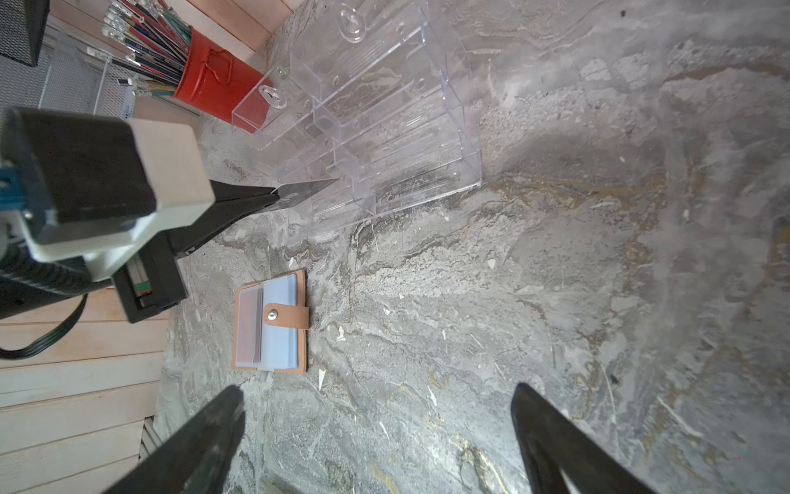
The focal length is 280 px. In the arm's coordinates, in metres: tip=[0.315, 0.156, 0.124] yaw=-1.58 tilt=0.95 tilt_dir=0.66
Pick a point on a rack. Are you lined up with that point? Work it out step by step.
Rack: at (375, 119)
Where the gripper would land if it went straight down: (495, 359)
Gap right in the picture: about -0.102 m
Gap up in the picture: about 0.209 m
Picture right, in the arm's axes = (cos(yaw), sin(yaw)) = (cos(-1.58), sin(-1.58)) = (-0.009, -1.000)
Picture up, in the arm's axes = (-sin(yaw), cos(yaw)) = (1.000, -0.009)
Move = gap right * picture right + gap up * picture up = -0.102 * (-0.009, -1.000) + 0.209 * (1.000, -0.009) = (0.210, 0.100) m
New position = tip + move = (0.315, 0.156) + (0.210, 0.100) = (0.525, 0.256) m
Distance to move = sqrt(0.210^2 + 0.100^2) = 0.233 m
Lined up (within 0.02 m)? 0.233 >= 0.02, so no
